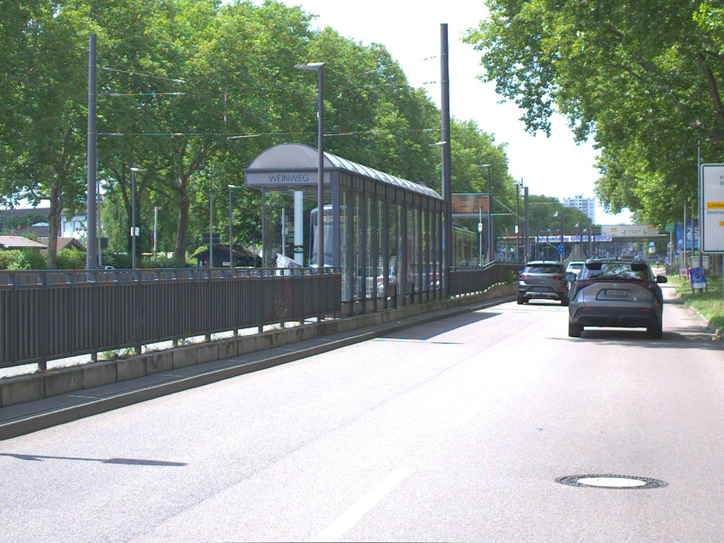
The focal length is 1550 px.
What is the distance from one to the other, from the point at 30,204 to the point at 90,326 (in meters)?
61.3

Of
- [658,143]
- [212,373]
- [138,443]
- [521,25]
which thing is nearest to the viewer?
[138,443]

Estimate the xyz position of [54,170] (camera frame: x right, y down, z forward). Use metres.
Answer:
(-15.26, -5.00, 76.74)

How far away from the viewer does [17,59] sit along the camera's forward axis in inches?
2483

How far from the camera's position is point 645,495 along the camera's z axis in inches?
417

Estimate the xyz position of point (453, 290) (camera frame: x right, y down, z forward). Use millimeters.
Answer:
(2604, 532, 44052)

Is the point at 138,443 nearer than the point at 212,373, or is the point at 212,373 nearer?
the point at 138,443

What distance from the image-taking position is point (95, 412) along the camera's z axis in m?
13.9

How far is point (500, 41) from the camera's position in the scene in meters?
65.4

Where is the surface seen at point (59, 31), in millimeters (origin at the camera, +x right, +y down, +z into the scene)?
(-12263, -9678, 62640)

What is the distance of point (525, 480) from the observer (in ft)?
35.8

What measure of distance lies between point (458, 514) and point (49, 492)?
103 inches

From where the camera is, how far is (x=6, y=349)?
1352 centimetres

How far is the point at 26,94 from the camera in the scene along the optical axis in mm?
63054

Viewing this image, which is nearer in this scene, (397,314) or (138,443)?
(138,443)

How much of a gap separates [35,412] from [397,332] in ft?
56.2

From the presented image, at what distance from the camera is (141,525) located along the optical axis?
8805 mm

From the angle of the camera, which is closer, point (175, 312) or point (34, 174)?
point (175, 312)

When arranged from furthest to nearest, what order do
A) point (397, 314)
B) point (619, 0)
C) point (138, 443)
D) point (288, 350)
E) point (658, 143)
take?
1. point (658, 143)
2. point (619, 0)
3. point (397, 314)
4. point (288, 350)
5. point (138, 443)

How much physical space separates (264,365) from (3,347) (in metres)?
6.91

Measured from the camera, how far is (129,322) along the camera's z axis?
658 inches

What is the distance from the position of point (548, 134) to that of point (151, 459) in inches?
2176

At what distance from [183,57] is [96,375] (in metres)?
64.2
